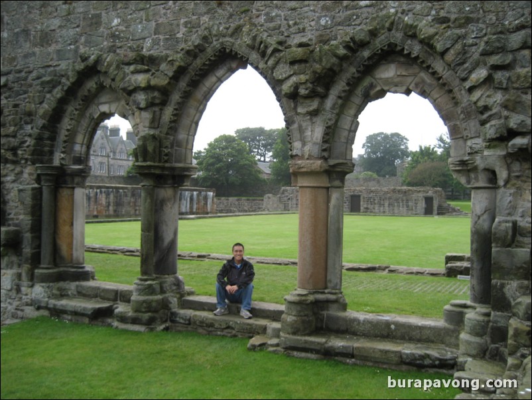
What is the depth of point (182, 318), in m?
7.22
